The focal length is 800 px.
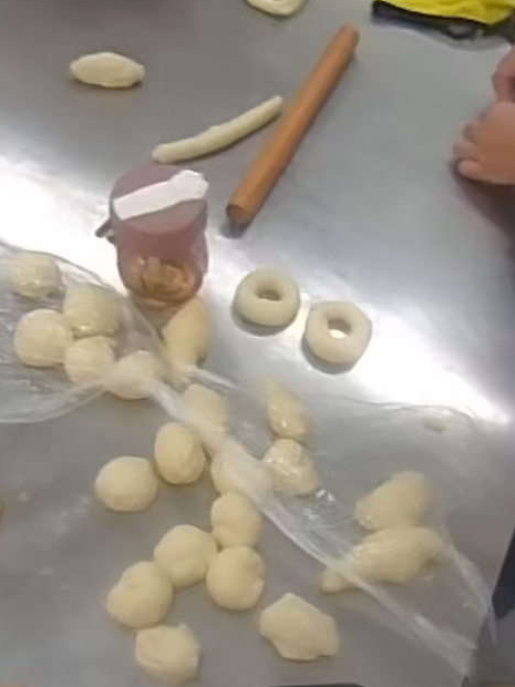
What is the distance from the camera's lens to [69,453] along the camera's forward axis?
68.6 cm

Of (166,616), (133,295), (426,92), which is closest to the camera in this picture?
(166,616)

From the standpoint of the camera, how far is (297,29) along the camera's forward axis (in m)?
1.029

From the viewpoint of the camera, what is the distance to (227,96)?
0.982 metres

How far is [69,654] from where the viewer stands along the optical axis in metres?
0.597

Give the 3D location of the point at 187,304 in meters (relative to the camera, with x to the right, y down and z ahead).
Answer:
(-0.065, -0.032, 0.778)

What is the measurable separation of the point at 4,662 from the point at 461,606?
363mm

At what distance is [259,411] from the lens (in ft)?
2.285

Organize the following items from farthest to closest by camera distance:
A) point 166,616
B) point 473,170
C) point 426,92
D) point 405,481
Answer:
point 426,92 → point 473,170 → point 405,481 → point 166,616

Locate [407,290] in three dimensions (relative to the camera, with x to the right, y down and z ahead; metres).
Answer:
(0.148, -0.046, 0.827)

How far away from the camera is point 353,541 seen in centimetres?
63.3

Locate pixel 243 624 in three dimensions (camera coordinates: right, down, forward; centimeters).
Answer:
(-1.1, 22.6, 61.7)

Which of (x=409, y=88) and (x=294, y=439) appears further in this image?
(x=409, y=88)

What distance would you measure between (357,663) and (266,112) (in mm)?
584

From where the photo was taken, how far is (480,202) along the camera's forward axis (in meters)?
0.899

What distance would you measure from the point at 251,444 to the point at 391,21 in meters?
0.598

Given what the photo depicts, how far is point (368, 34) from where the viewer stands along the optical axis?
103.2cm

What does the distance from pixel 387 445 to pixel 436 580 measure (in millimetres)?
132

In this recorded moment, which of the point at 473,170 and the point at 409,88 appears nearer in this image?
the point at 473,170

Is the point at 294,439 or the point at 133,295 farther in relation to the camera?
the point at 133,295

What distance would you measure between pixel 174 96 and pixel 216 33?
0.104 meters

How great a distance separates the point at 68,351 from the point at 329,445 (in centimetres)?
24.4

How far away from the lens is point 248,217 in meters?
0.845
